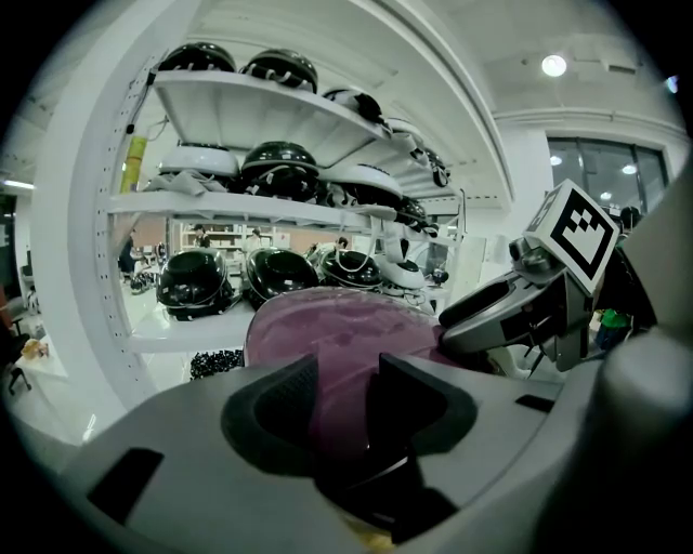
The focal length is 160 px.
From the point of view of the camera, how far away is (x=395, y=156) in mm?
783

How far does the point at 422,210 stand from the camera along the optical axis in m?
0.81

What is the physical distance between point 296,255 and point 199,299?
1.401 feet

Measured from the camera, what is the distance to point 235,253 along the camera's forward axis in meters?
4.09

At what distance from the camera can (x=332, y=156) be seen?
861 millimetres

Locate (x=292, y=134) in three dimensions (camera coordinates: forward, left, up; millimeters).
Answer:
(635, 269, 684)

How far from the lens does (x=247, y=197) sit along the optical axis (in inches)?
15.38

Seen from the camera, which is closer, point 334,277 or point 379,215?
point 379,215

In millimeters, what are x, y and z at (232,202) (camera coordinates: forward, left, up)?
(372, 315, 195)

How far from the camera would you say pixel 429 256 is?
471.2 cm

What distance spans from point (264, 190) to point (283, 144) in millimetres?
183

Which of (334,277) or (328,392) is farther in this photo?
(334,277)

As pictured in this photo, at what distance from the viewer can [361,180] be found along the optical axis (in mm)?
565

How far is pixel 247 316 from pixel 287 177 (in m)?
0.53

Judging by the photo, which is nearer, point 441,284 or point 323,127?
point 323,127

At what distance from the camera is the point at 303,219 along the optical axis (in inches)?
19.70

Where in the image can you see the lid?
[336, 325]

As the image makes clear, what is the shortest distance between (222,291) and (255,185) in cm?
45.7
